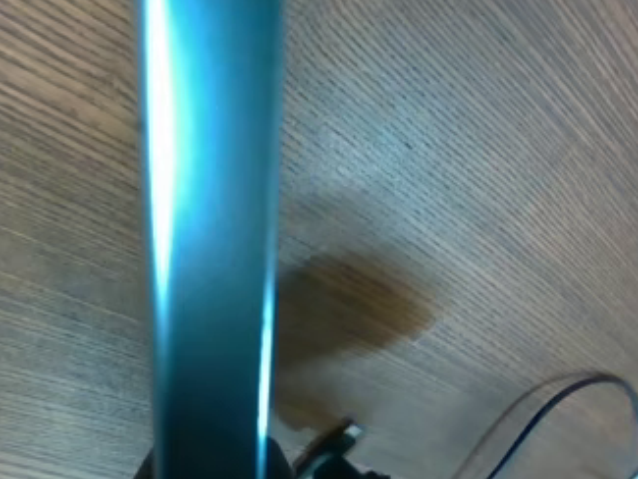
Is distance camera to the spot at (536, 250) smaller than 12cm?
[A] No [B] Yes
Answer: A
What's the distance from my viewpoint to the spot at (81, 28)?
[A] 15.8cm [B] 9.4cm
Answer: A
Relative to the camera, is the spot at (438, 124) farther off than the spot at (478, 307)?
[A] No [B] Yes
Answer: A
I'd like the distance from the camera to the spot at (519, 354).
[A] 68.0cm [B] 34.9cm
Answer: B
How far is the spot at (552, 362) from me, looking through this camera?
[A] 59.8cm [B] 36.9cm
Answer: B
